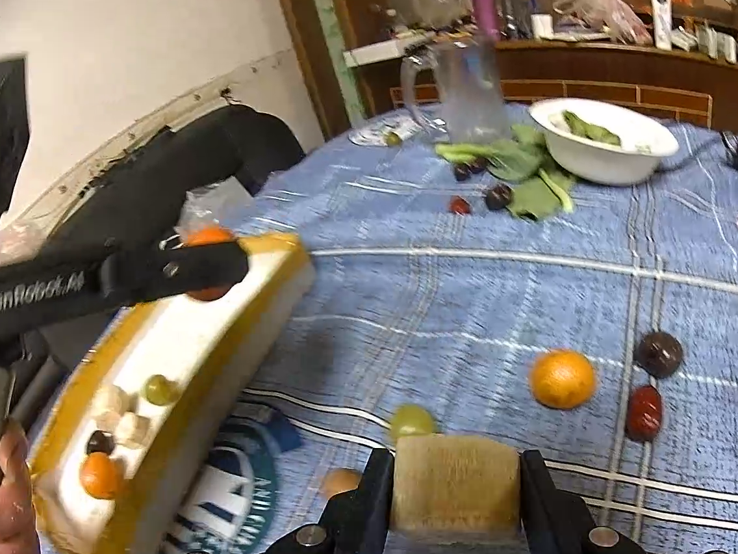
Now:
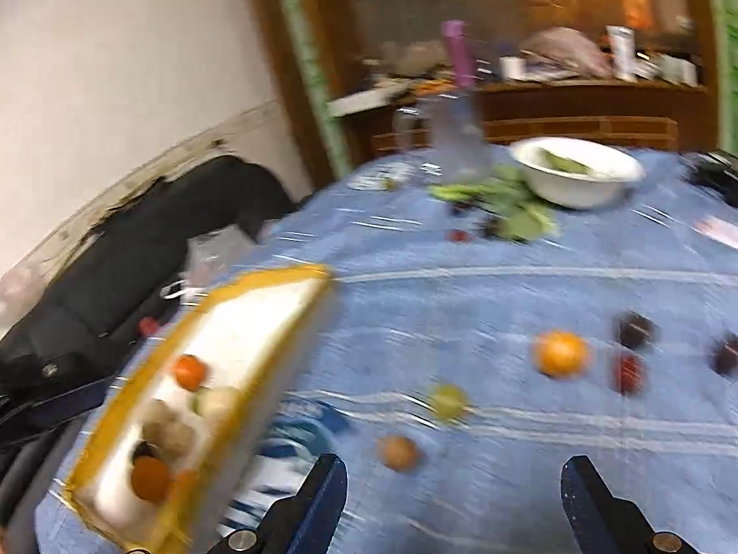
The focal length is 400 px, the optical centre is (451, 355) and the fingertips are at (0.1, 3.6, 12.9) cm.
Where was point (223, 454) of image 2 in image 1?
[172, 458]
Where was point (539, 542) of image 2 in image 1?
out of view
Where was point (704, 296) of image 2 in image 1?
out of view
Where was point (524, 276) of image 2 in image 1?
[529, 263]
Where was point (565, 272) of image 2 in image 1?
[579, 263]
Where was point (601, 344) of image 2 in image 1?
[611, 365]
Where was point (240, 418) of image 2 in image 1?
[191, 416]
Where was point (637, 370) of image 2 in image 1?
[653, 405]
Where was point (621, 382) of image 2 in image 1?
[631, 418]
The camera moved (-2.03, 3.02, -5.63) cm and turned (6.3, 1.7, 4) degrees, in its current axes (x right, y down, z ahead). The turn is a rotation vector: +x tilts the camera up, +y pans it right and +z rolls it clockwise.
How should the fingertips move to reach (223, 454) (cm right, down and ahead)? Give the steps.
Same point in image 1: (172, 458)
Lens distortion: too large to triangulate
Depth ≈ 21.9 cm
Right of the camera ≈ -14.5 cm
Down from the camera ≈ 6.3 cm
Offset = (right, down, depth) - fingertips = (-14.5, 6.3, 21.9) - (0.1, 3.6, 12.9) = (-14.6, 2.7, 9.0) cm
Would the fingertips close on that exact spot? no
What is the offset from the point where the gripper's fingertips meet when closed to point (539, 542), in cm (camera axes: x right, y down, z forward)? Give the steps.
Same point in image 1: out of view, so can't triangulate
Depth ≈ 18.0 cm
Right of the camera ≈ 4.4 cm
Down from the camera ≈ 9.3 cm
Offset = (right, down, depth) - fingertips = (4.4, 9.3, 18.0) - (0.1, 3.6, 12.9) = (4.3, 5.7, 5.1) cm
Would the fingertips close on that exact spot? no
